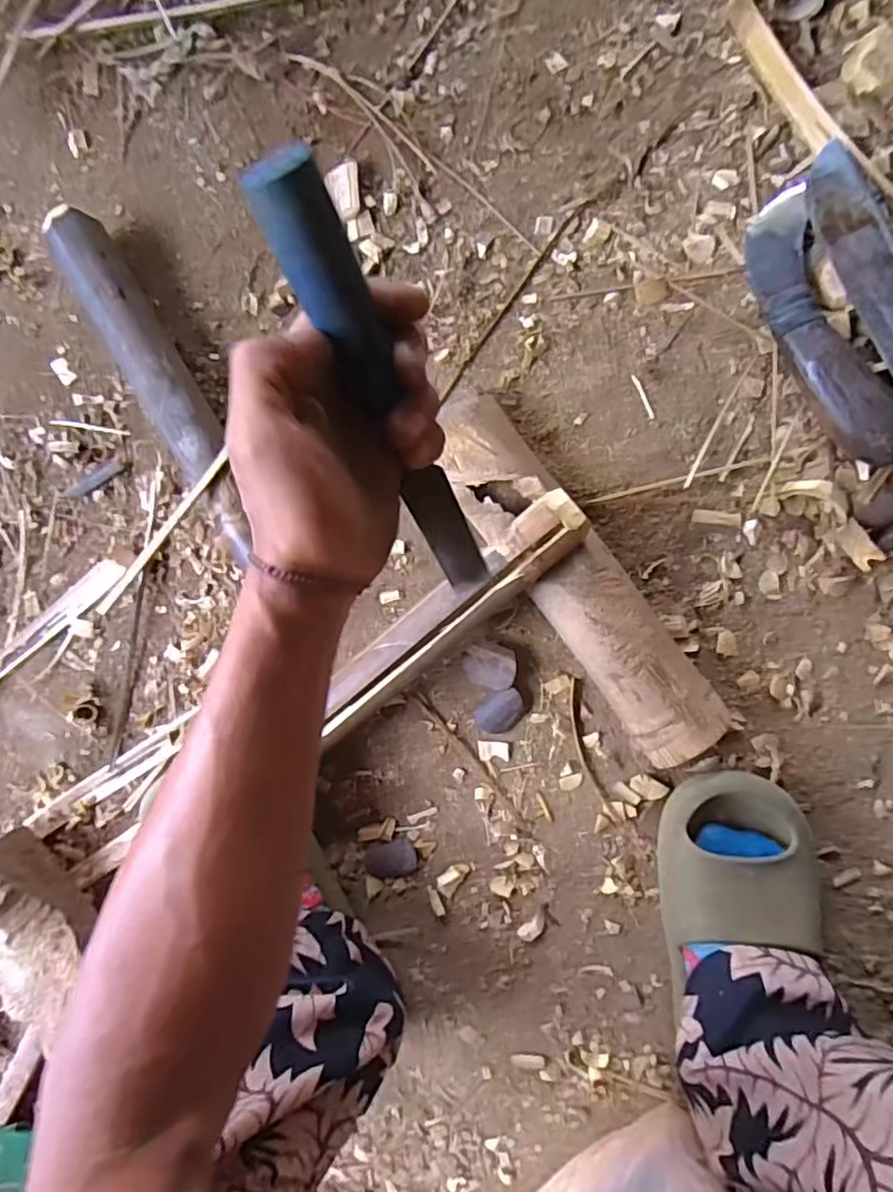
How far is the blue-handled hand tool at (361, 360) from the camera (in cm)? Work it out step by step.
Edge pixels: (269, 154), (459, 588)
Real size across the line of sight: about 21.5 cm
Size in the image = sqrt((459 - 269)^2 + (588 - 154)^2) = 474 px
Focal length: about 610 px
Depth = focal length * real size / size in the image = 610 * 21.5 / 474 = 27.7 cm
